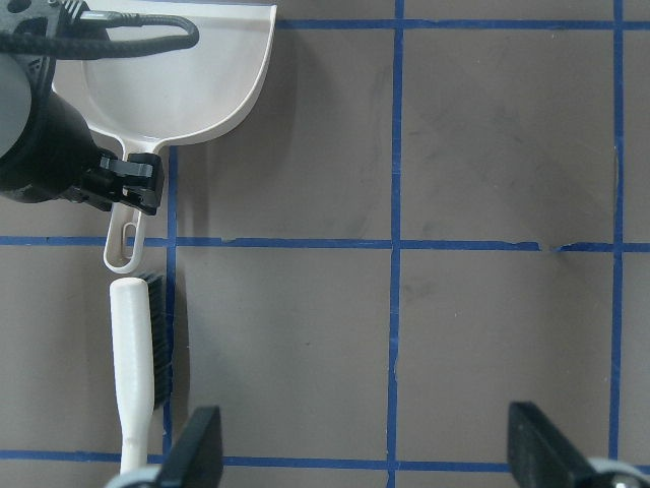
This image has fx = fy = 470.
### What's the z-distance of the spot at pixel (520, 239) from the camera? (Unit: meters)
approx. 0.502 m

### Tell me the distance from the camera to the spot at pixel (626, 105). (Unit: meters)
approx. 0.499 m

### Depth to the spot at pixel (332, 256), please. (Unit: meters)
approx. 0.508 m

### What's the distance from my viewpoint to the spot at pixel (58, 345)? (Unit: meters)
approx. 0.516 m

